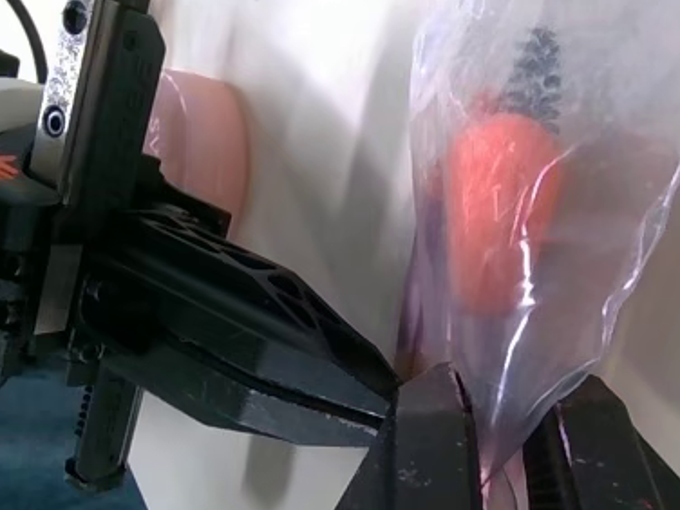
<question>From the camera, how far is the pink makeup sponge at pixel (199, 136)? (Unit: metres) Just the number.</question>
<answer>0.207</answer>
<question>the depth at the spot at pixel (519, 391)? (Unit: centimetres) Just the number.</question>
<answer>8.1</answer>
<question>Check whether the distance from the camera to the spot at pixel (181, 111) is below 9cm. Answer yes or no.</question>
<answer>no</answer>
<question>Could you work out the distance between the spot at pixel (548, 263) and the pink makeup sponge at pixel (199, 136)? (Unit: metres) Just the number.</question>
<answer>0.143</answer>
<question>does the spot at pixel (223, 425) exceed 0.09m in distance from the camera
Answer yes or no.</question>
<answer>yes</answer>
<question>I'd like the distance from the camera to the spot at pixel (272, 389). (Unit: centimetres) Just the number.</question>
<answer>13.0</answer>
